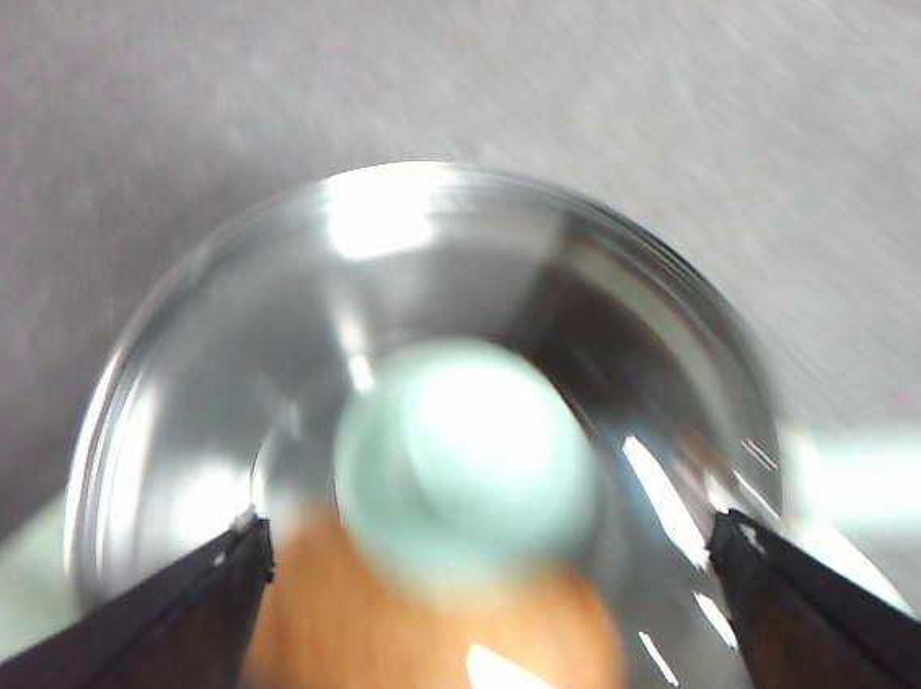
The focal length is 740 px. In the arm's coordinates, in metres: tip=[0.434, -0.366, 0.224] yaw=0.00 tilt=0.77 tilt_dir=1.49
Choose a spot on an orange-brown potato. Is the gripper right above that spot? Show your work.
Orange-brown potato: at (439, 644)
Where the gripper would land: (491, 555)
Offset right in the image ~ -0.010 m
Offset up in the image ~ -0.014 m
Image right, in the arm's axes = (cos(yaw), sin(yaw)) = (cos(0.00), sin(0.00)) = (1.000, 0.000)
Image up, in the arm's axes = (-sin(yaw), cos(yaw)) = (0.000, 1.000)
Move = offset right * image right + offset up * image up = -0.010 * (1.000, 0.000) + (-0.014) * (0.000, 1.000) = (-0.010, -0.014) m
New position = tip + move = (0.434, -0.366) + (-0.010, -0.014) = (0.424, -0.380) m
Length of the move = sqrt((-0.010)**2 + (-0.014)**2) = 0.017 m
Lined up (within 0.02 m)? 0.017 < 0.02, so yes
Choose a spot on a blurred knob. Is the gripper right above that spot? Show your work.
Blurred knob: at (467, 463)
Where the gripper would land: (491, 555)
Offset right in the image ~ -0.005 m
Offset up in the image ~ 0.015 m
Image right, in the arm's axes = (cos(yaw), sin(yaw)) = (cos(0.00), sin(0.00)) = (1.000, 0.000)
Image up, in the arm's axes = (-sin(yaw), cos(yaw)) = (0.000, 1.000)
Move = offset right * image right + offset up * image up = -0.005 * (1.000, 0.000) + 0.015 * (0.000, 1.000) = (-0.005, 0.015) m
New position = tip + move = (0.434, -0.366) + (-0.005, 0.015) = (0.429, -0.351) m
Length of the move = sqrt((-0.005)**2 + 0.015**2) = 0.016 m
Lined up (within 0.02 m)? 0.016 < 0.02, so yes
